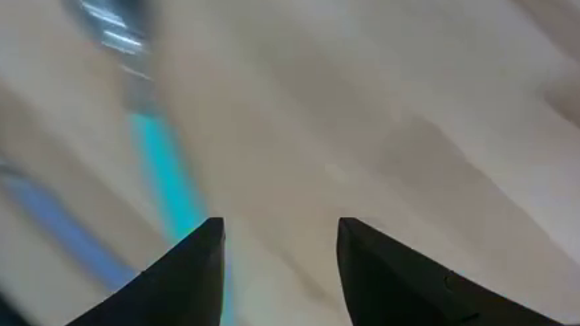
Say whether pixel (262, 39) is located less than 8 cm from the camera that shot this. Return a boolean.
False

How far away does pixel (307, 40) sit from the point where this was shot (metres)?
0.165 m.

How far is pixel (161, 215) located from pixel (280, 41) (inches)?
4.2 in.

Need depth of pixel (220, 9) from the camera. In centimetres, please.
17.0 cm.

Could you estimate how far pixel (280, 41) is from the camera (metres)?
0.168 m.

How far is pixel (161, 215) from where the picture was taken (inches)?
8.4 in.

